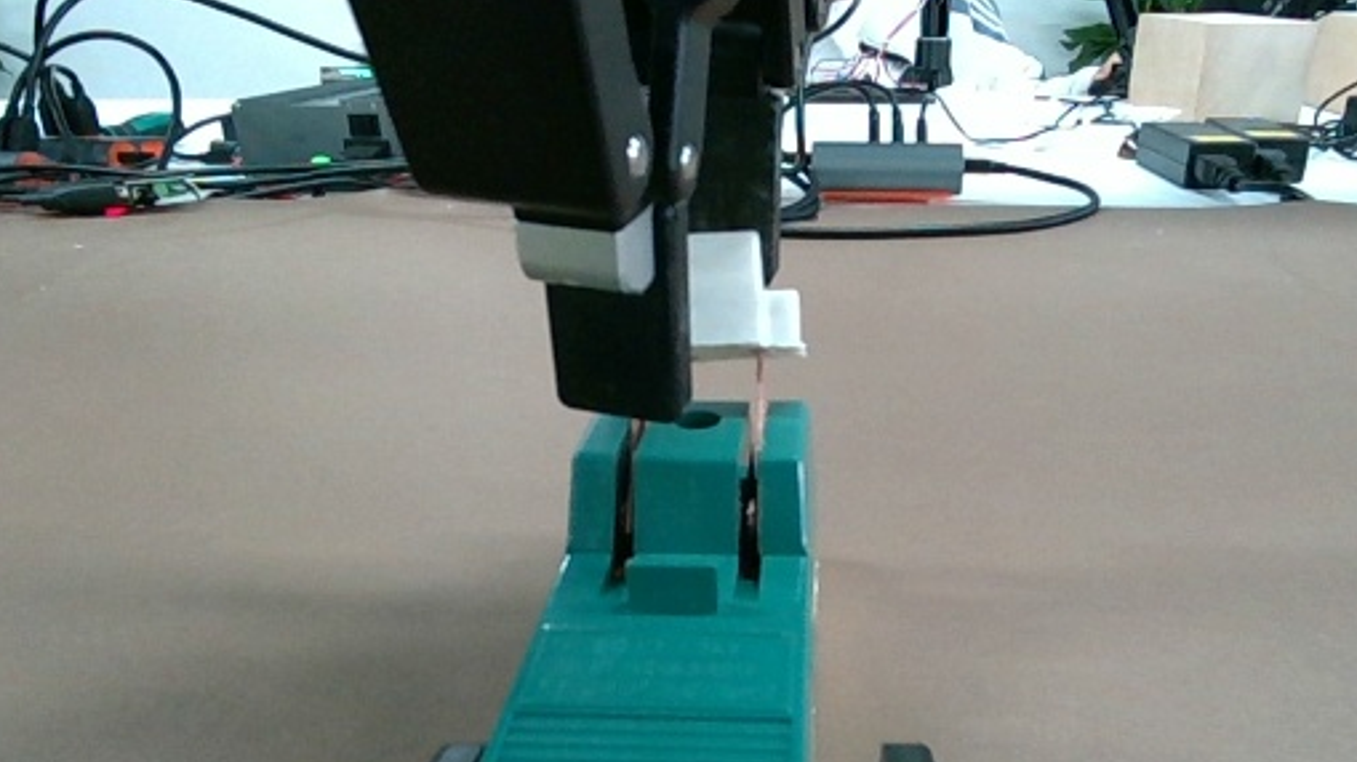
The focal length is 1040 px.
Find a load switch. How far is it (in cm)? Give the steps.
Location: (641, 718)
Opposite edges: (500, 713), (811, 720)
Size in the image = √((811 − 500)² + (720 − 713)²) = 311 px
Actual size ≈ 4.4 cm
Distance = focal length × actual size / size in the image = 1040 × 4.4 / 311 = 14.7 cm
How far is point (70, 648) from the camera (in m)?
0.21
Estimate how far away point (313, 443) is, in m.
0.30
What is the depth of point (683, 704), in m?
0.15
